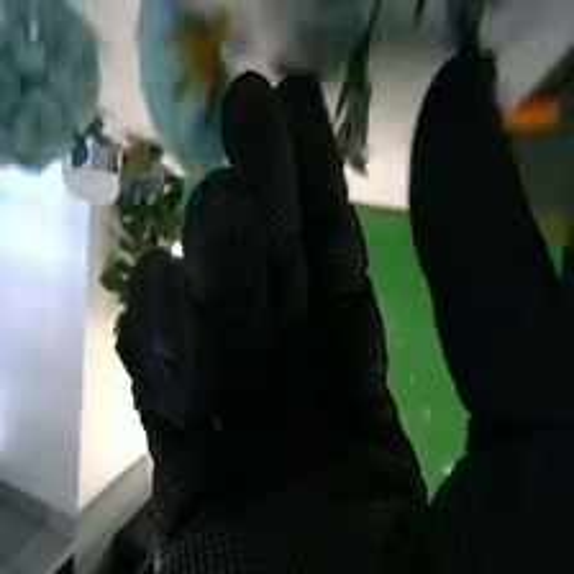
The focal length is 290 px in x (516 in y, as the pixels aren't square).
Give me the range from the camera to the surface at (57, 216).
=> 2.6 m.
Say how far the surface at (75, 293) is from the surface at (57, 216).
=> 0.4 m.
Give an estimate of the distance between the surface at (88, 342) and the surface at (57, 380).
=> 0.4 m.
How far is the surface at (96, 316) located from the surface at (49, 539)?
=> 1.3 m.
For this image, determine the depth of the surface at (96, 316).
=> 2.8 m.
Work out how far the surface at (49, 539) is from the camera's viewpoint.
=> 2.8 m.
